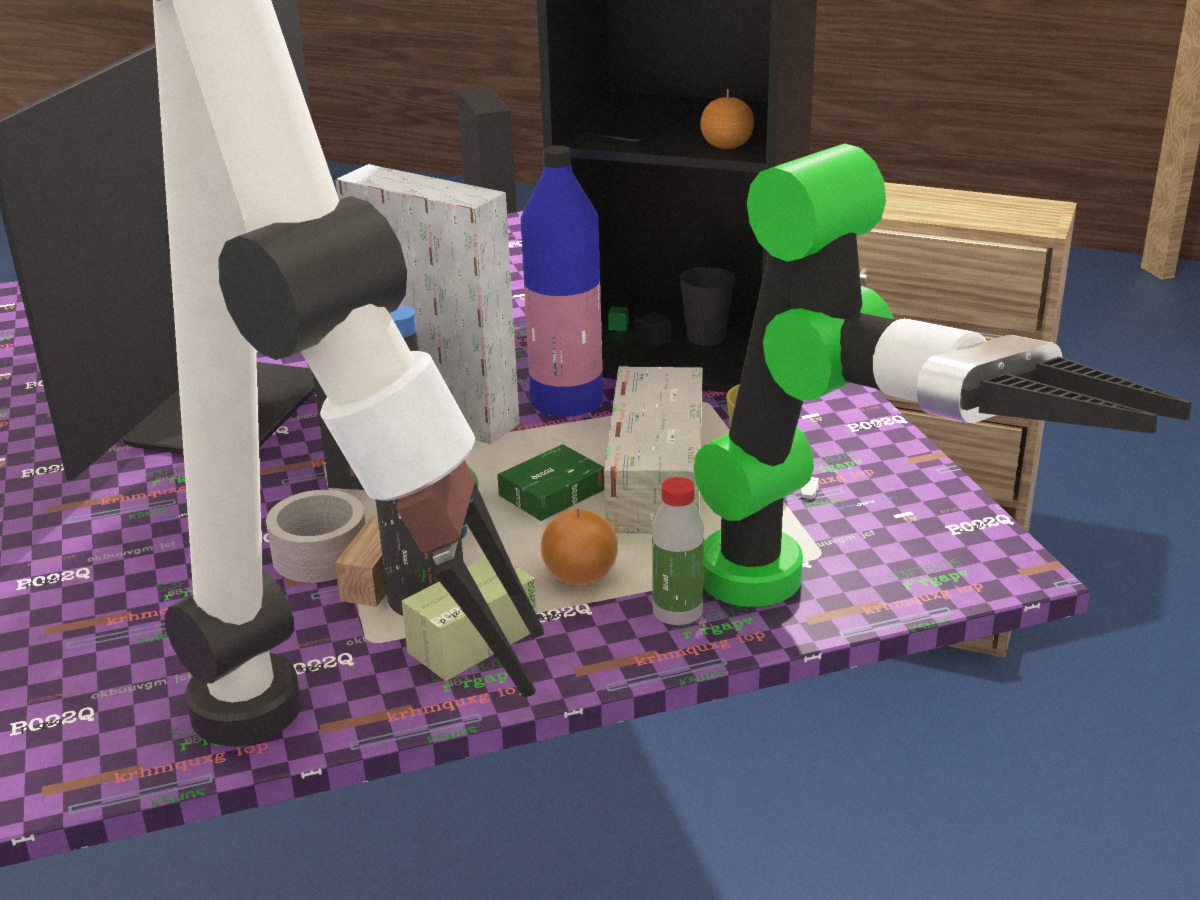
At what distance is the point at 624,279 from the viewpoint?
198.1 centimetres

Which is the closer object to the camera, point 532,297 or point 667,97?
point 532,297

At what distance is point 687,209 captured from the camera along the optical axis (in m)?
1.903

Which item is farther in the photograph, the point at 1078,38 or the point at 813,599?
the point at 1078,38

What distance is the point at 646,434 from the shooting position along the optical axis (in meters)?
1.524

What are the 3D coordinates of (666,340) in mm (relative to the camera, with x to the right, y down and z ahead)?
(85, -139, 1856)

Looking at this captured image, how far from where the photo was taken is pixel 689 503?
4.307 ft

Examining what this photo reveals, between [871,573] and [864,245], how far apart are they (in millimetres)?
1160

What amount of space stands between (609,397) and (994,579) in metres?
0.541

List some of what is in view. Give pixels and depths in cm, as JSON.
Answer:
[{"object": "box", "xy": [551, 482], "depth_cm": 153.8}]

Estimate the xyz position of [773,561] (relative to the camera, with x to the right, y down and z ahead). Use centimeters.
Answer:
(16.5, 10.6, 138.8)

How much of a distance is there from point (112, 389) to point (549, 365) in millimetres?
483

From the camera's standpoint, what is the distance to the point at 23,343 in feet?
6.342

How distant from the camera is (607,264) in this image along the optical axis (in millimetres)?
1950

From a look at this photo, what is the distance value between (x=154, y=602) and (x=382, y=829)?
44.37 inches

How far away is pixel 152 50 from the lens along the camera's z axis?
4.969ft

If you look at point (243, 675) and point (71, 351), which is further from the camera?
point (71, 351)

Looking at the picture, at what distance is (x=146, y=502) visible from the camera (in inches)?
62.15
